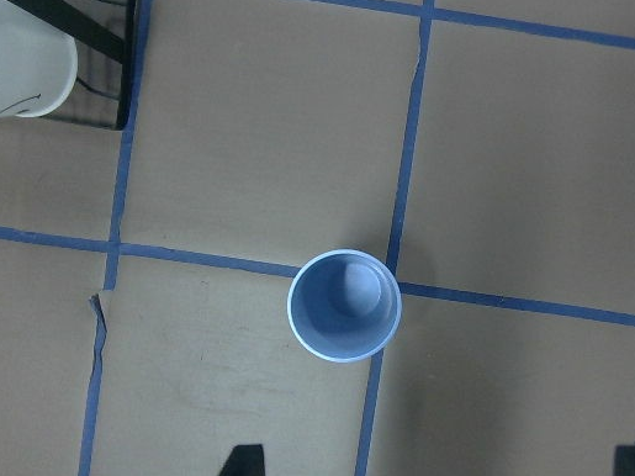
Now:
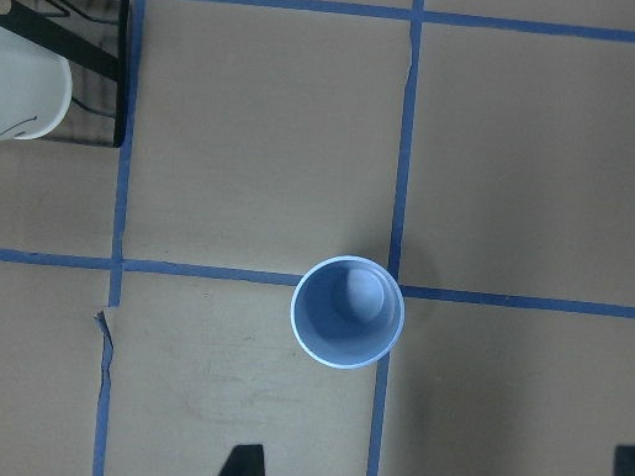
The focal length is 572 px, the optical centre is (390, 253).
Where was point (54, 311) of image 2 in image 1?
[49, 291]
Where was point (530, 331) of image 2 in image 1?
[525, 333]
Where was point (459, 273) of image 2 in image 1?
[457, 272]
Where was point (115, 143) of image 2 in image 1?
[117, 126]
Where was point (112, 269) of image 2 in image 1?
[109, 252]
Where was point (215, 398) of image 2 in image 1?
[206, 387]
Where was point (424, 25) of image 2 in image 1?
[434, 22]
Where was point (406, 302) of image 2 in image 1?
[403, 299]
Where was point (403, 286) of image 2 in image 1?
[401, 283]
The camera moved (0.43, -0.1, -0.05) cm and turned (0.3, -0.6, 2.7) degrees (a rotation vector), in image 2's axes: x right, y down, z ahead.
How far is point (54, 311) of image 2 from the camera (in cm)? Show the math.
Match in image 1: (49, 291)
Lens distortion: small
With the camera's turn undone = (49, 291) rotated by (-0.3, 0.6, -2.7) degrees = (59, 310)
Disparity in x = 59 - 54 = 5 px, too small to triangulate
Depth by eye ≈ 49.8 cm
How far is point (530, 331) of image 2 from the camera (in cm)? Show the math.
Match in image 1: (525, 333)
Lens distortion: small
With the camera's turn undone = (525, 333) rotated by (-0.3, 0.6, -2.7) degrees = (535, 330)
Disparity in x = 535 - 530 = 5 px, too small to triangulate
Depth by eye ≈ 49.9 cm
